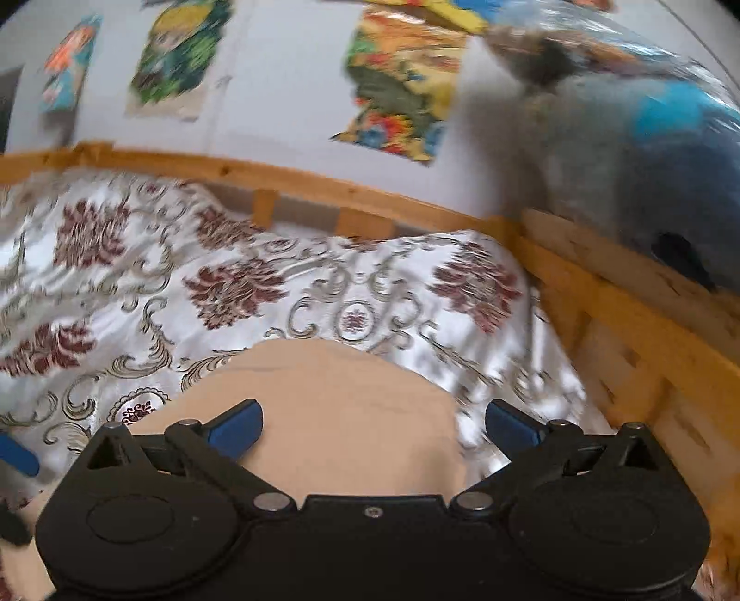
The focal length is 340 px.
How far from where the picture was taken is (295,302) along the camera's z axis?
504 mm

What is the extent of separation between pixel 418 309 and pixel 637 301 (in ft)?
1.01

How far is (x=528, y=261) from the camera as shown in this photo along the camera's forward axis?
0.62 metres

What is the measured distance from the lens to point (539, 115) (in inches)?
18.61

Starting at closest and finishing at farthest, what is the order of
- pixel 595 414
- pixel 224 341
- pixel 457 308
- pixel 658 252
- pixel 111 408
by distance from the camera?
pixel 111 408, pixel 658 252, pixel 595 414, pixel 224 341, pixel 457 308

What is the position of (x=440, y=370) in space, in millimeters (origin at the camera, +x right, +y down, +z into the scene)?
(77, 60, 407)

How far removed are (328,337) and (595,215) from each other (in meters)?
0.42

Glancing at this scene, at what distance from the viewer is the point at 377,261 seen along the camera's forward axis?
61.3 cm

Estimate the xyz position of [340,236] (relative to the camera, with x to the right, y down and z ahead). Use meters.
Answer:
(-0.078, -0.183, 0.732)

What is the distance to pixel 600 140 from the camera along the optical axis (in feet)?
1.15

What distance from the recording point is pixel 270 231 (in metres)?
0.71

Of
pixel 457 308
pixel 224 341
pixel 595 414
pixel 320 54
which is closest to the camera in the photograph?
pixel 595 414

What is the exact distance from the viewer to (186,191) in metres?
0.64

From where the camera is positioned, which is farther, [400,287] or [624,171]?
[400,287]

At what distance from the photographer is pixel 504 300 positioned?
534 millimetres

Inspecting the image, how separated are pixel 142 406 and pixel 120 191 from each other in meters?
0.53

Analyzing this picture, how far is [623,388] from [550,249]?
1.063 ft

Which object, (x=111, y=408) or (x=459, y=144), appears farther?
(x=459, y=144)

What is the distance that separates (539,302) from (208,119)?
840 millimetres

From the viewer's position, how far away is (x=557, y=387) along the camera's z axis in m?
0.38

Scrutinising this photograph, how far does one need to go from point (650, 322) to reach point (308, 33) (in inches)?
34.87

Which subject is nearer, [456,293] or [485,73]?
[456,293]

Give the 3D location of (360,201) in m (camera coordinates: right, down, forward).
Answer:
(-0.033, -0.252, 0.706)
